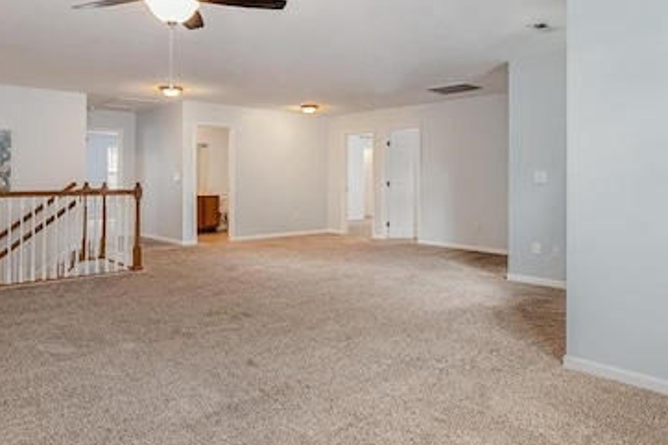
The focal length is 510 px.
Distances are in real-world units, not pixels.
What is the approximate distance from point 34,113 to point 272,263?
4.12 m

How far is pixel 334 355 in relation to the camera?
10.4 ft

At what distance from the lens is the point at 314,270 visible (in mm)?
6039

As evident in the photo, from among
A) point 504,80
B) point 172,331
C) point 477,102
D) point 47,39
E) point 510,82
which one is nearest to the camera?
point 172,331

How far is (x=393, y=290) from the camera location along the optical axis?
5017 millimetres

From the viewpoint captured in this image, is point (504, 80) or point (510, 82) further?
point (504, 80)

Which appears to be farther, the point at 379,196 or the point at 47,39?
the point at 379,196

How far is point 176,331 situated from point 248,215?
5449mm

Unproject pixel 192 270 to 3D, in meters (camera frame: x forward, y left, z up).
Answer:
(5.98, 1.70, -0.56)

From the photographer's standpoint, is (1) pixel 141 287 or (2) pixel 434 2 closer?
(2) pixel 434 2

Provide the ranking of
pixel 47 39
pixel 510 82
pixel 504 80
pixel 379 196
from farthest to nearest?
pixel 379 196 → pixel 504 80 → pixel 510 82 → pixel 47 39

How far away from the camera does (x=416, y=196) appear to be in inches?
364

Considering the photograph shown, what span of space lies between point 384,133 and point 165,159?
156 inches

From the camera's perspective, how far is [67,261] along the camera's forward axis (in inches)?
277

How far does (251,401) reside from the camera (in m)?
2.48

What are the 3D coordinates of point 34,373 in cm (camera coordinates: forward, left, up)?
(273, 166, -83)

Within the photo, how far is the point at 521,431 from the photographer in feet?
7.42

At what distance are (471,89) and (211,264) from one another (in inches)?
171

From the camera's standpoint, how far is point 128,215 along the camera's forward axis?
949 cm

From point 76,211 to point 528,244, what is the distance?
6.21m

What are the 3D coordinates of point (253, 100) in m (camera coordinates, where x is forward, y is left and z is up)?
(7.95, 1.30, 1.95)

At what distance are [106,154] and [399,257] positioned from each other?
724cm

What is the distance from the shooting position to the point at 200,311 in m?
4.14
